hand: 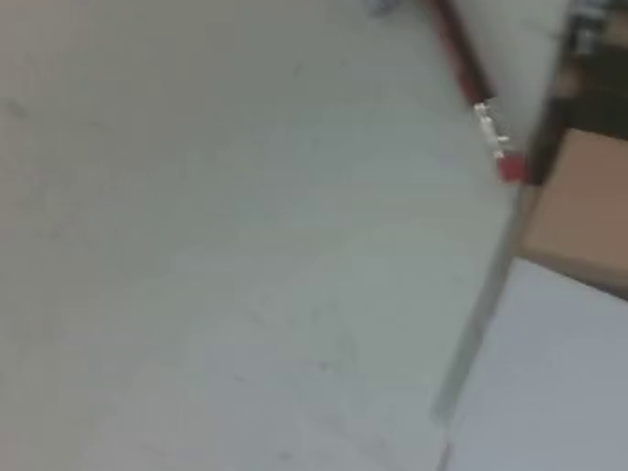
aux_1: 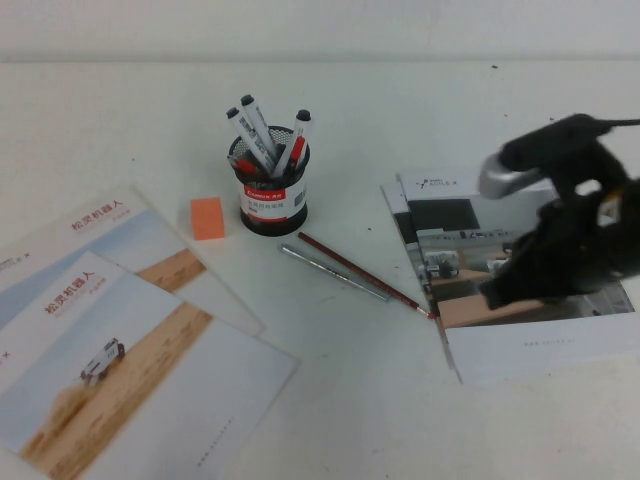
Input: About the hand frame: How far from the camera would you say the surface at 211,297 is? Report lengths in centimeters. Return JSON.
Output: {"result_cm": 28.3}
